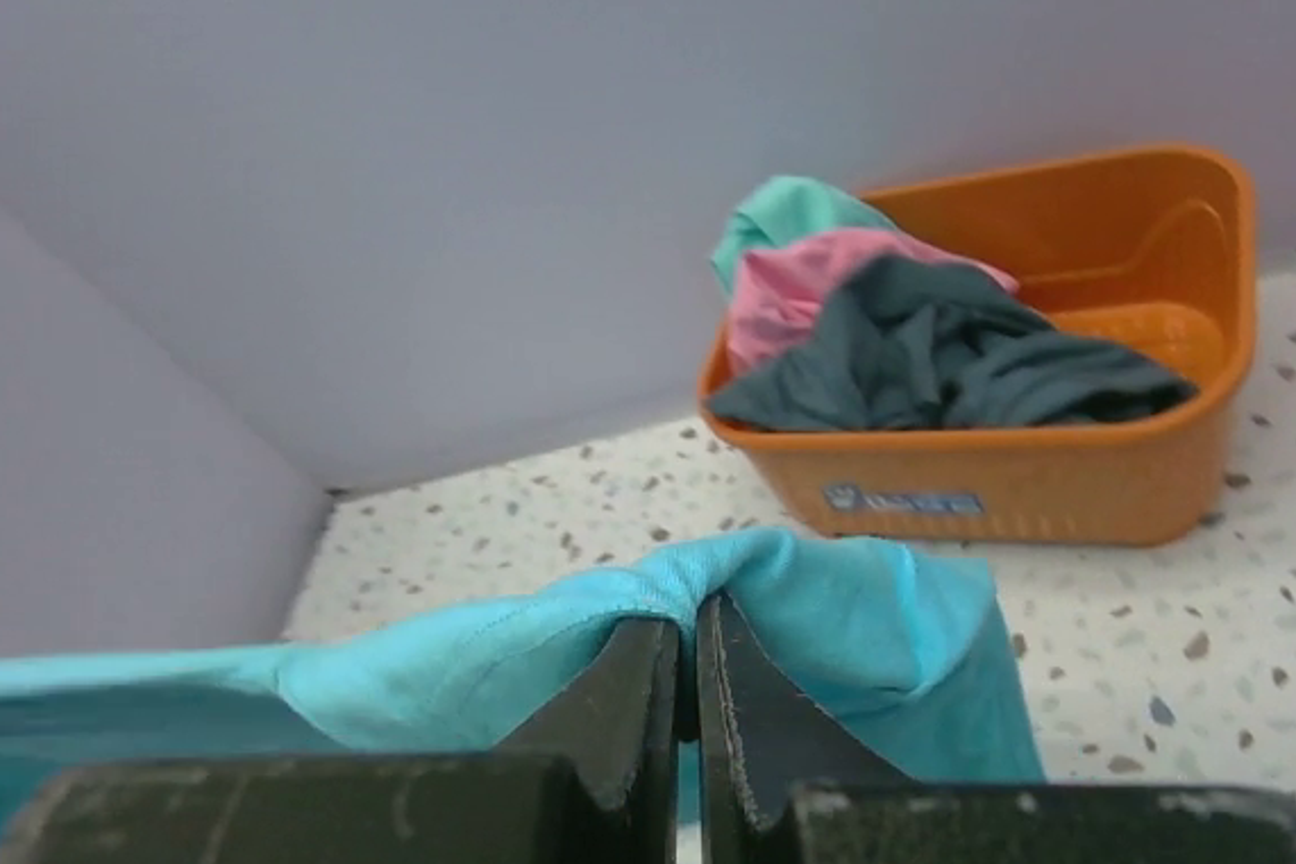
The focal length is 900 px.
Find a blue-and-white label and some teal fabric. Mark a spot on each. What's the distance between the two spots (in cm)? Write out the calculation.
Blue-and-white label: at (847, 497), depth ≈ 68.7 cm
Teal fabric: at (793, 207), depth ≈ 70.8 cm
Difference in the image plane ≈ 23.4 cm
Depth difference = 70.8 − 68.7 = 2.1 cm
Total distance = √(difference in the image plane² + depth difference²) = √(23.4² + 2.1²) = 23.5 cm
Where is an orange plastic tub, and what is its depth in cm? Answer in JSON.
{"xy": [1129, 246], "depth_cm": 71.7}
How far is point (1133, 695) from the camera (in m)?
0.592
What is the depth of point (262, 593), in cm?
107.3
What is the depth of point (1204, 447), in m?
0.551
